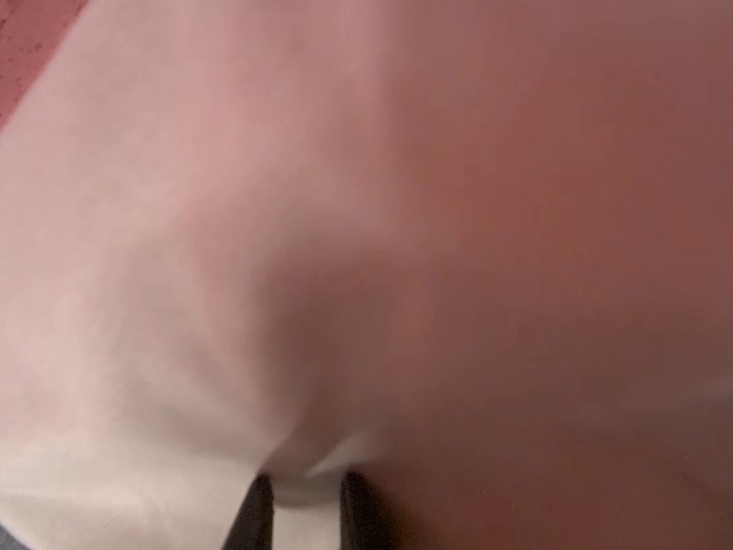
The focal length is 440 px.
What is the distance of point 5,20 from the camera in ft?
0.501

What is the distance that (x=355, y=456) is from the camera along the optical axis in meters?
0.091

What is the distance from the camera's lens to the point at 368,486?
89mm

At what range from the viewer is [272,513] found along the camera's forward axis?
0.090m

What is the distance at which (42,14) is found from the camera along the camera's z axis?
0.158 meters

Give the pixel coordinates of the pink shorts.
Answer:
[155,280]

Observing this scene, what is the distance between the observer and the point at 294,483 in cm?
9.3

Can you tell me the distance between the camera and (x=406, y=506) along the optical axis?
3.44 inches

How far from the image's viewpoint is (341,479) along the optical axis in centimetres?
9.1

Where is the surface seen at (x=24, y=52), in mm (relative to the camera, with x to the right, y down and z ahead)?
(-149, -91, 168)

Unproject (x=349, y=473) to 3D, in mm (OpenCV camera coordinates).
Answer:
(-4, 39, 96)
